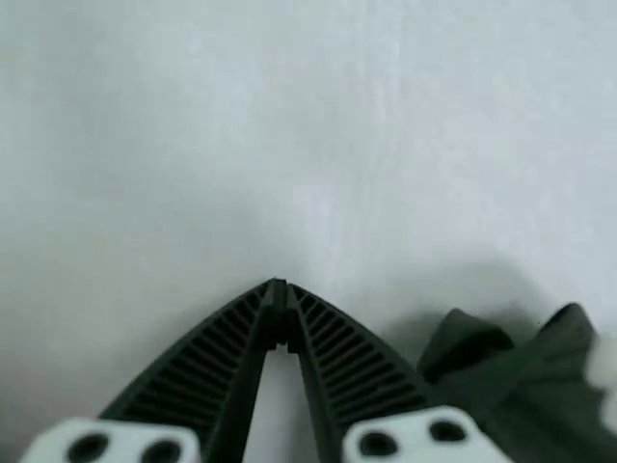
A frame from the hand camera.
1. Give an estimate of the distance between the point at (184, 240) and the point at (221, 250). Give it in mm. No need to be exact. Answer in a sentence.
In the real scene, the point at (184, 240) and the point at (221, 250) are separated by 11mm, point to point.
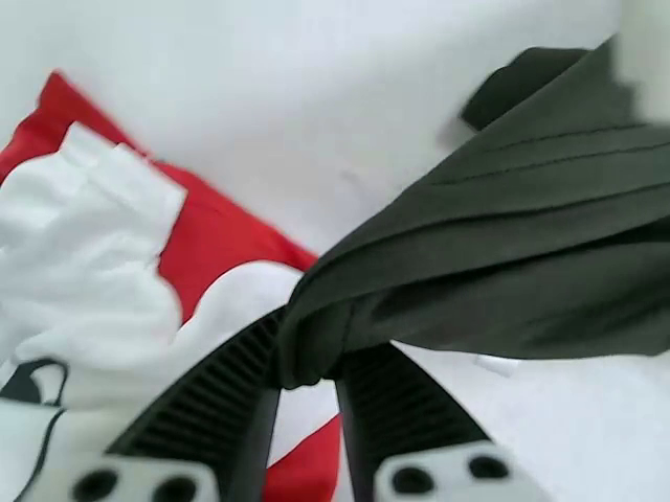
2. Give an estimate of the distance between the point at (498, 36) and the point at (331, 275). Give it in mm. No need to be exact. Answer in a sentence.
In the real scene, the point at (498, 36) and the point at (331, 275) are separated by 155mm, point to point.
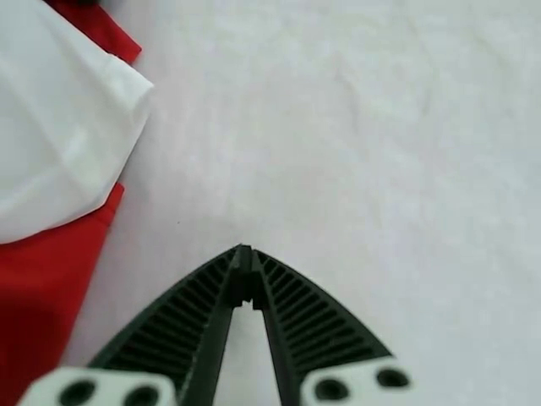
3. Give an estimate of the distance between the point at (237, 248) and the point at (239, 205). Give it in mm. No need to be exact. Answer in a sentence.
In the real scene, the point at (237, 248) and the point at (239, 205) are separated by 23mm, point to point.
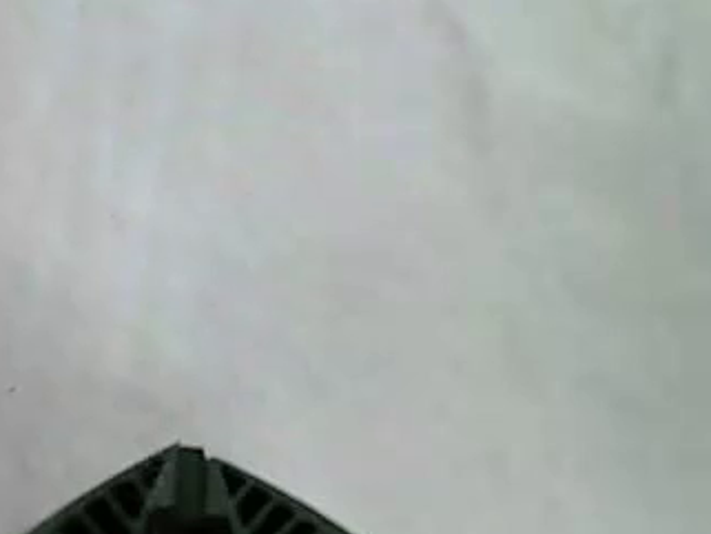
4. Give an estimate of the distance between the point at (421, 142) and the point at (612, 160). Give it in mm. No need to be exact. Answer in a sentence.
In the real scene, the point at (421, 142) and the point at (612, 160) are separated by 26mm, point to point.
